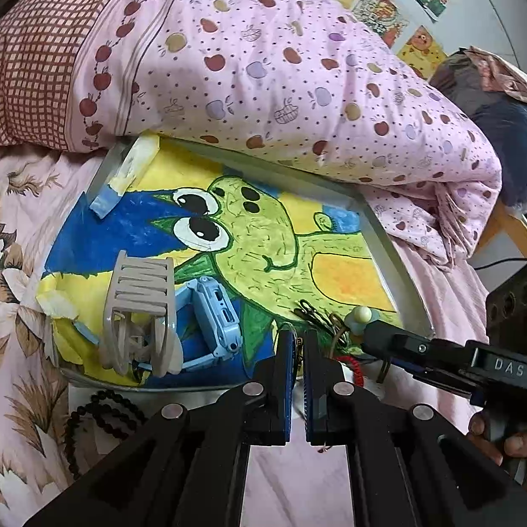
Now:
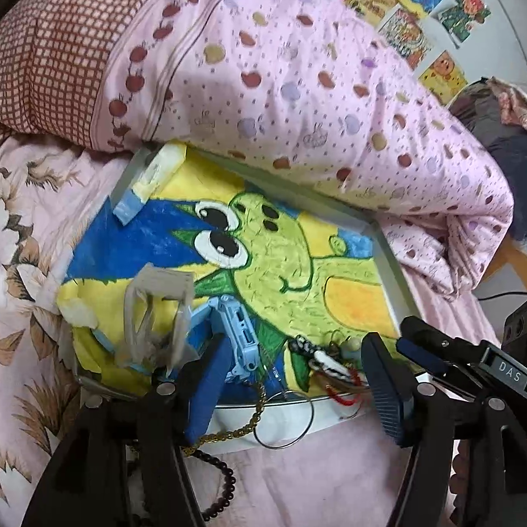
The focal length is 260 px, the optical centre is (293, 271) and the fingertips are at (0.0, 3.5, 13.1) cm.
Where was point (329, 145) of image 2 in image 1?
[301, 119]
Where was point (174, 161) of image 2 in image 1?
[149, 153]
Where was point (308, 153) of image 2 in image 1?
[280, 129]
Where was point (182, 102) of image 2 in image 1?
[150, 93]
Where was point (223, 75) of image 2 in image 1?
[186, 61]
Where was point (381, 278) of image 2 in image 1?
[371, 252]
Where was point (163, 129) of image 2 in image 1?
[134, 122]
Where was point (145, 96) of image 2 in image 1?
[113, 92]
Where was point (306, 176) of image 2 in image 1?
[281, 152]
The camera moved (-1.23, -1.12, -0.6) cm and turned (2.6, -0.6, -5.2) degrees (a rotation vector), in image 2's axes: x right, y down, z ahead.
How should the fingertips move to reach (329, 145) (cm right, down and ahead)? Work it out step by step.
Same point in image 1: (301, 119)
Lens distortion: large, but it mostly cancels out here
Without the rotation = (301, 119) rotated by (-2.6, 0.6, 5.2) degrees = (316, 136)
Disparity in x = 316 - 329 = -13 px
Pixels from centre = 316 - 293 = 23 px
Depth = (focal length · move right - pixels from centre · move ahead) / disparity = (260 · (-1.23) - 23 · (-0.6)) / (-13) = (-319.8 - (-13.8)) / (-13) = -306 / (-13) = 23.5 cm
Right of the camera ≈ 3.5 cm
Down from the camera ≈ -12.5 cm
From the fingertips = (right, down, depth) - fingertips = (3.5, -12.5, 23.5) - (0.0, 3.5, 13.1) = (3.5, -16.0, 10.4) cm
Between the fingers? no
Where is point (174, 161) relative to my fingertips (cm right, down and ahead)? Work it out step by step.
Same point in image 1: (149, 153)
Lens distortion: too large to triangulate
Estimated depth ≈ 21.9 cm
Right of the camera ≈ -11.6 cm
Down from the camera ≈ -10.7 cm
From the fingertips = (right, down, depth) - fingertips = (-11.6, -10.7, 21.9) - (0.0, 3.5, 13.1) = (-11.6, -14.2, 8.8) cm
Between the fingers? no
